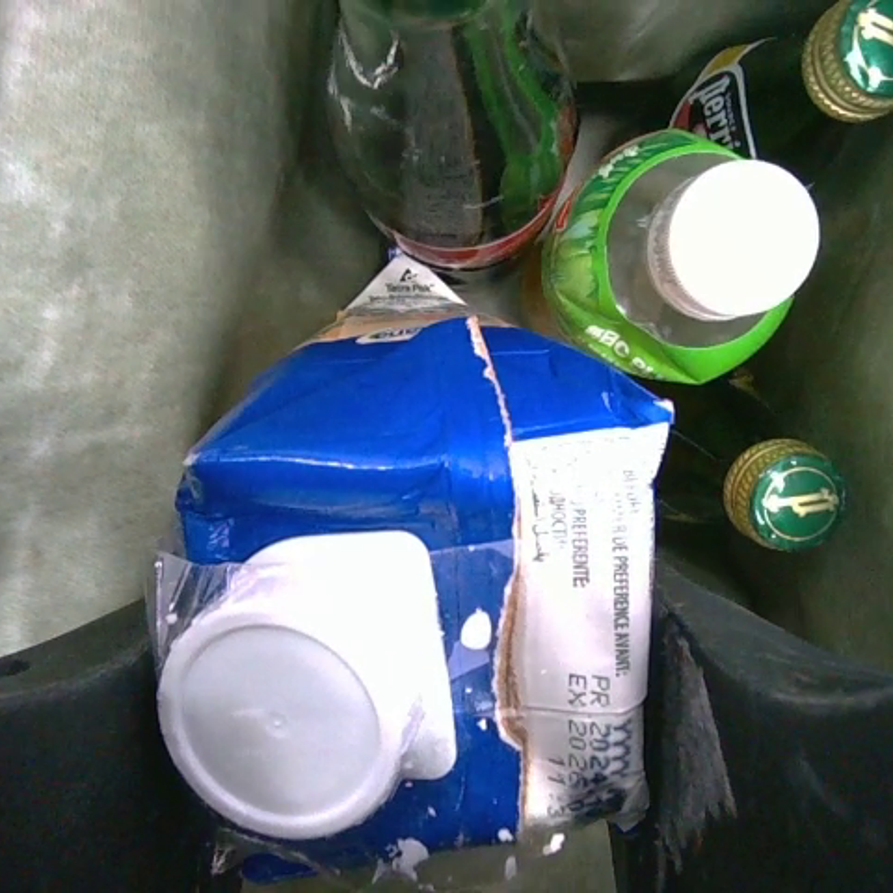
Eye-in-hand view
Q: Which way, leftward or rightward in the camera's view, must the dark cola bottle at (451,97) be slid to knock into the white cap at (735,233)?
A: rightward
Q: Suppose the image were accidentally flipped horizontally. Would the dark cola bottle at (451,97) then show up to the left or right of the white cap at (735,233)?
A: right
